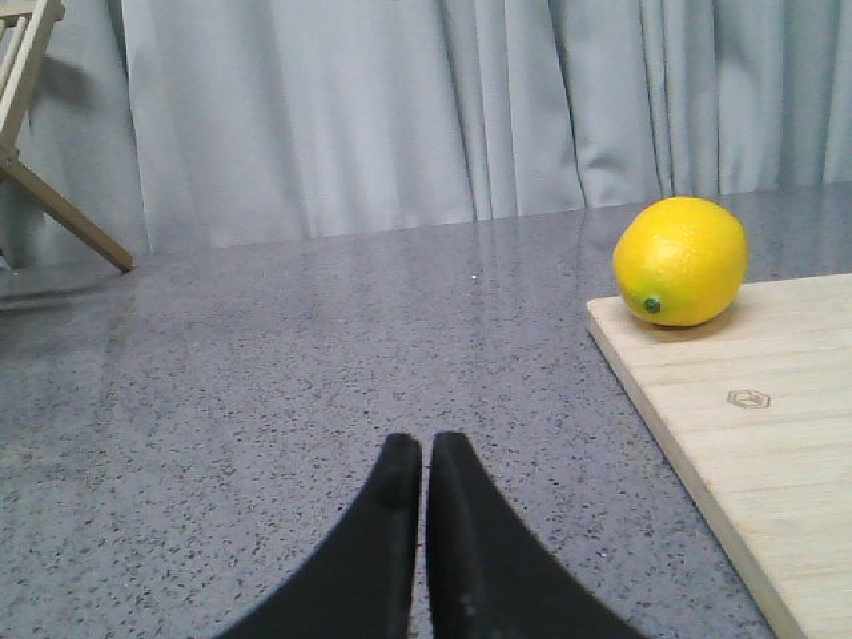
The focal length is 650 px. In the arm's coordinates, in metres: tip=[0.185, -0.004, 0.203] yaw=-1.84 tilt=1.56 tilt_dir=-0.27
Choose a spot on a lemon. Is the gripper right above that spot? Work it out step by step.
Lemon: pixel (682, 256)
Spot straight below the gripper: below the image
Error right in the image: about 0.132 m
Error up in the image: about 0.222 m
Image right, in the arm's axes = (cos(yaw), sin(yaw)) = (cos(-1.84), sin(-1.84)) = (-0.266, -0.964)
Image up, in the arm's axes = (-sin(yaw), cos(yaw)) = (0.964, -0.266)
Move = error right * image right + error up * image up = 0.132 * (-0.266, -0.964) + 0.222 * (0.964, -0.266) = (0.179, -0.186) m
Goal = tip + move = (0.185, -0.004) + (0.179, -0.186) = (0.364, -0.190) m
Distance to move = sqrt(0.179^2 + (-0.186)^2) = 0.258 m
Lined up (within 0.02 m)? 0.258 >= 0.02, so no
